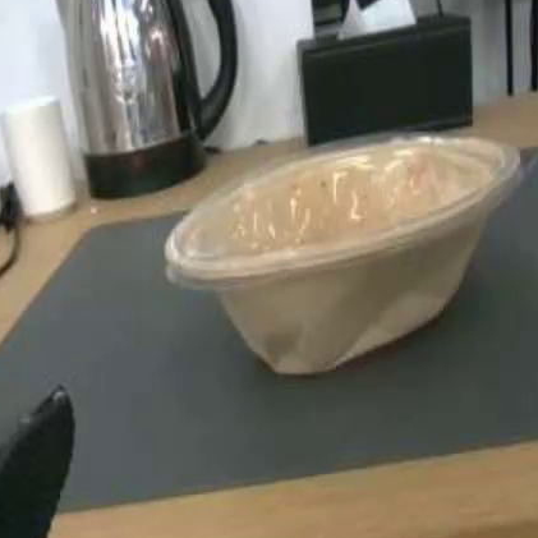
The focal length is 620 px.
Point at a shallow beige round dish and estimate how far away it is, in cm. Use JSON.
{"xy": [332, 252], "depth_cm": 27.9}
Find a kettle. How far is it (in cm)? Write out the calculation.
Location: (145, 118)
Opposite edges: (69, 64), (235, 35)
Apparent size = √((235 − 69)² + (64 − 35)²) = 169 px
Physical size ≈ 19.7 cm
Distance from the camera = focal length × physical size / apparent size = 620 × 19.7 / 169 = 72.3 cm
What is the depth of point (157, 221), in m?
0.630
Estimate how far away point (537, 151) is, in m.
0.611
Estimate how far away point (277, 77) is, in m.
0.828
